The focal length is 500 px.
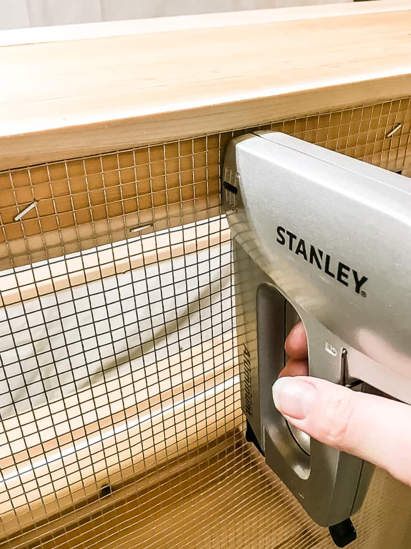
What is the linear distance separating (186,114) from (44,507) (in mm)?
321

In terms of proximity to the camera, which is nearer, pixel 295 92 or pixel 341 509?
pixel 295 92

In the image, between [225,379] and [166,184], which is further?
[225,379]

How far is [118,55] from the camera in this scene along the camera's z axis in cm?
41

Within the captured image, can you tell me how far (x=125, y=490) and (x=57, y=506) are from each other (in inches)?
2.9

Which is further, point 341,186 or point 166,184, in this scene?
point 166,184

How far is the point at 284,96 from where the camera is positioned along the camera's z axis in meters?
0.30

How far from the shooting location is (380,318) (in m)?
0.24

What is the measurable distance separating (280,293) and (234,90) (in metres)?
0.15

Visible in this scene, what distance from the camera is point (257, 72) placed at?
13.5 inches

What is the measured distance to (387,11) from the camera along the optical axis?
647 millimetres

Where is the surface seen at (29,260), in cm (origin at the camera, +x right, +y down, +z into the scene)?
(-10, -1, 29)

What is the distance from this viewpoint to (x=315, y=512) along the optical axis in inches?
16.1

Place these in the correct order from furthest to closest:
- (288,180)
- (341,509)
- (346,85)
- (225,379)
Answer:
(225,379) > (341,509) > (346,85) > (288,180)

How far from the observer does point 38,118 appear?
255mm

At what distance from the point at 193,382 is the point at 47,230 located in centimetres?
20

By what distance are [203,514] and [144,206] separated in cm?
37

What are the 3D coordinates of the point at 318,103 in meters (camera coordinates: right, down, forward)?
(0.07, -0.11, 0.32)

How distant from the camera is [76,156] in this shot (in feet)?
0.85

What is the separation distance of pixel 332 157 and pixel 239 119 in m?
0.06

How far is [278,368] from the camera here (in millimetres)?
426

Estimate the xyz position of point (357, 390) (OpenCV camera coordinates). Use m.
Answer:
(0.10, 0.07, 0.32)

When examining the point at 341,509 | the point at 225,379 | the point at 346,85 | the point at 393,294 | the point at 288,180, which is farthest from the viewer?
the point at 225,379
